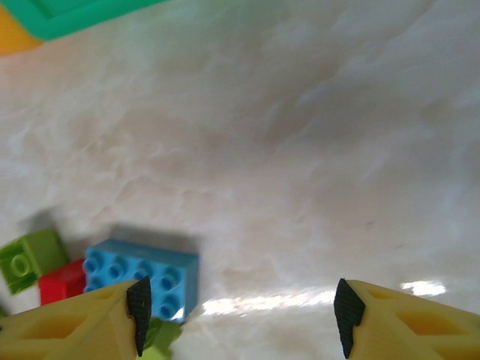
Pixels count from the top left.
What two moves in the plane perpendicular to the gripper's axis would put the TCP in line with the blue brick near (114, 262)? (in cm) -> left: 7.1, down: 3.9
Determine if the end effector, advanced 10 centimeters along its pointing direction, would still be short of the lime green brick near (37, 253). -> no
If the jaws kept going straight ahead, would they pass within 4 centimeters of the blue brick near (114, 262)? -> no
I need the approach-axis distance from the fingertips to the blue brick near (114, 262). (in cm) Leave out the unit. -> 6.0
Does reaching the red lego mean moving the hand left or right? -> left
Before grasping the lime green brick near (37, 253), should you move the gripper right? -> no
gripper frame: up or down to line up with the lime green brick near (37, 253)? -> down
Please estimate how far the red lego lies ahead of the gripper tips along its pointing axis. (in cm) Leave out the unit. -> 5.5
